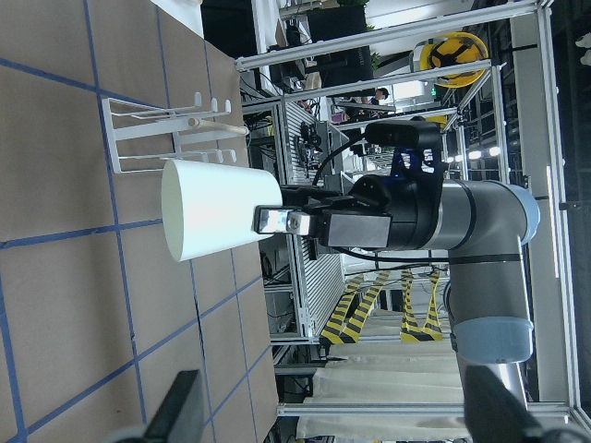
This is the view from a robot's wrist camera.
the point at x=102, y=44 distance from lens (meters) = 0.759
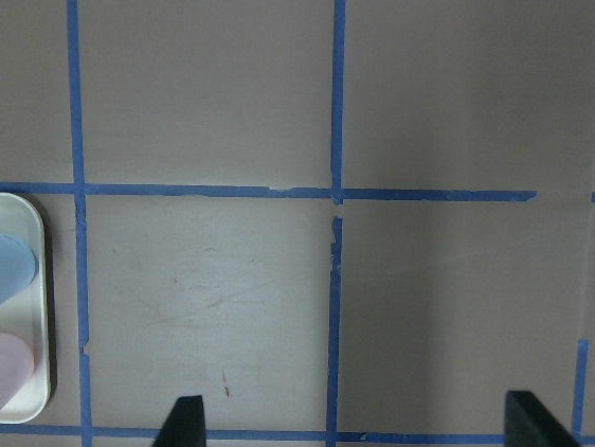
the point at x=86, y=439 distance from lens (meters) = 0.494
